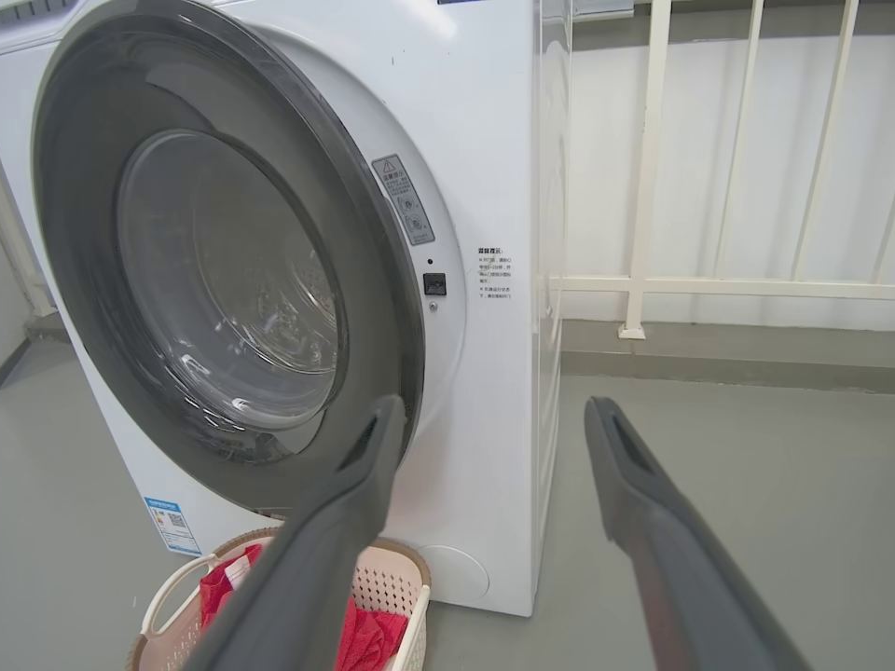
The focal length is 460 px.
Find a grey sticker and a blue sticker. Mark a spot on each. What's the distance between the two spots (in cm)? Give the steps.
Grey sticker: at (390, 169), depth ≈ 41.6 cm
Blue sticker: at (166, 511), depth ≈ 70.1 cm
Difference in the image plane ≈ 56.6 cm
Depth difference = 70.1 - 41.6 = 28.5 cm
Total distance = √(difference in the image plane² + depth difference²) = √(56.6² + 28.5²) = 63.4 cm
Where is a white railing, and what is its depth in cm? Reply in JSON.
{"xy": [634, 282], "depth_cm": 128.7}
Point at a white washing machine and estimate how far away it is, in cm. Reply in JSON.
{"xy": [282, 157], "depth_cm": 33.7}
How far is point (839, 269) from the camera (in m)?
1.208
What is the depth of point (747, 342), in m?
1.278
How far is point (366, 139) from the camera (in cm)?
41.0
